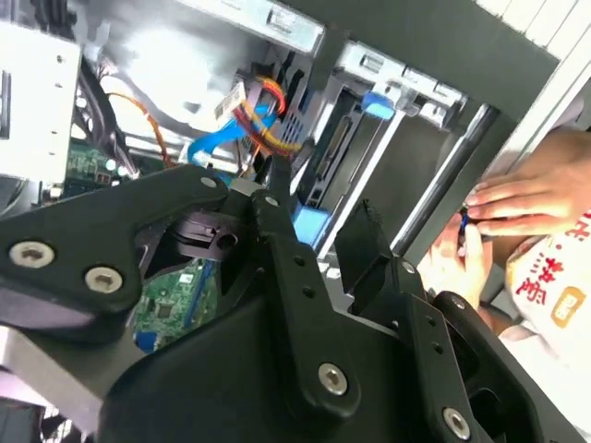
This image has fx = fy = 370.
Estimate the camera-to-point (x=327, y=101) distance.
199 millimetres
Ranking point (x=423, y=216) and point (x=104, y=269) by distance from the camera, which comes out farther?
point (x=423, y=216)
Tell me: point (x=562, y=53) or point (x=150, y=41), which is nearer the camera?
point (x=150, y=41)
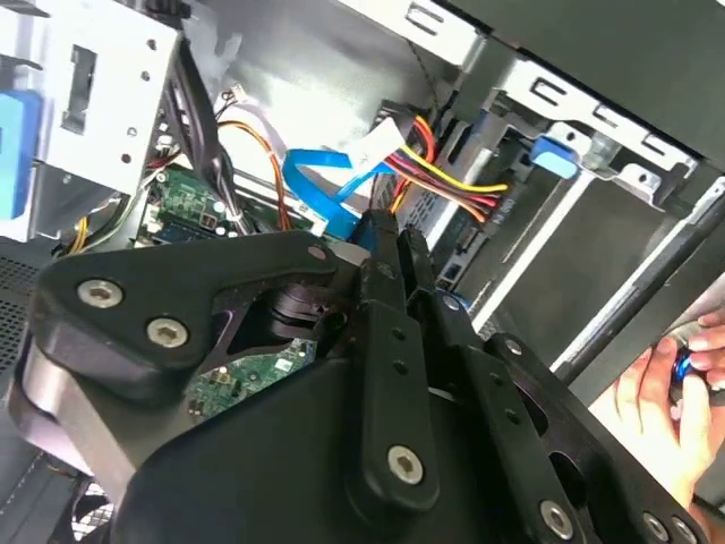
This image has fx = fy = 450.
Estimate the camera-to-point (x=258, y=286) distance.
95 millimetres
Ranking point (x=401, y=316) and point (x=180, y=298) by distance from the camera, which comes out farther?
point (x=401, y=316)
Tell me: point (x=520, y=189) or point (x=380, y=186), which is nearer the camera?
point (x=520, y=189)
